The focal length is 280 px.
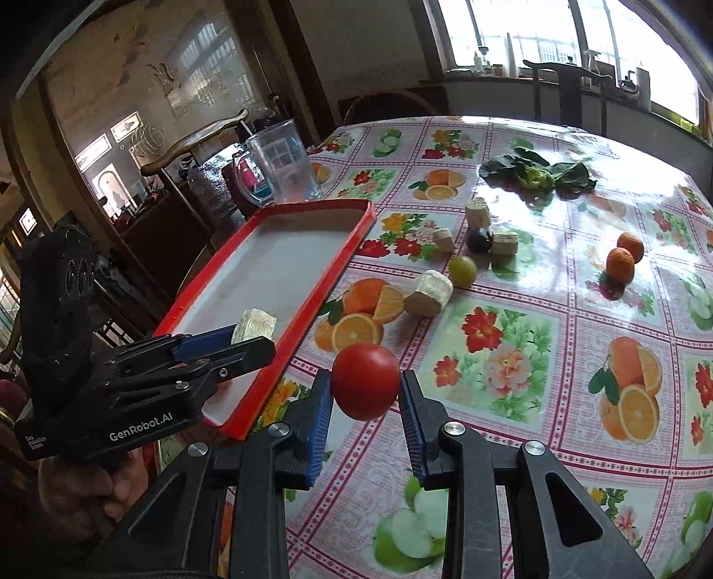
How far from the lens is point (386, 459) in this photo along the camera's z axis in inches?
6.26

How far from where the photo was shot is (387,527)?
0.127 m

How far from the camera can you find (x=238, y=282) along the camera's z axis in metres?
0.337

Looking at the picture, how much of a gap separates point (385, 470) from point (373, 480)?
10 mm

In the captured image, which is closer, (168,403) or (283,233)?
(168,403)

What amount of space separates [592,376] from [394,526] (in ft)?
0.569

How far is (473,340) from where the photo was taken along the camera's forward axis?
0.654ft

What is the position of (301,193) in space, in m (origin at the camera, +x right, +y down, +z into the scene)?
(-0.098, -0.180, 0.404)

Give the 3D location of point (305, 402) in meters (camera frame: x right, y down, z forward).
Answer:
(-0.021, 0.035, 0.095)

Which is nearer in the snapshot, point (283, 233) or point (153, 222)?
point (283, 233)

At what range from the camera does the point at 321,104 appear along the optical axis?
1.475 meters

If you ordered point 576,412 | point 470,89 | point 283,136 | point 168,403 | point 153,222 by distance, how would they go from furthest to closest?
point 470,89, point 153,222, point 283,136, point 576,412, point 168,403

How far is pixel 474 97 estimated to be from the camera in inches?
43.81

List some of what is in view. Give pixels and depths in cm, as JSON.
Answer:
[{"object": "chunk", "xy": [254, 324], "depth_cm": 17.4}, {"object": "tomato", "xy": [365, 380], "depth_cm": 10.6}, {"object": "tray", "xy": [339, 271], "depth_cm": 27.6}]

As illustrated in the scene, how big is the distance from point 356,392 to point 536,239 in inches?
10.19

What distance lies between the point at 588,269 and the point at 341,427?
270 mm

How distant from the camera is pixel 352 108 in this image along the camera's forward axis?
1551 mm

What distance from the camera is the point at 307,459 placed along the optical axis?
70 mm
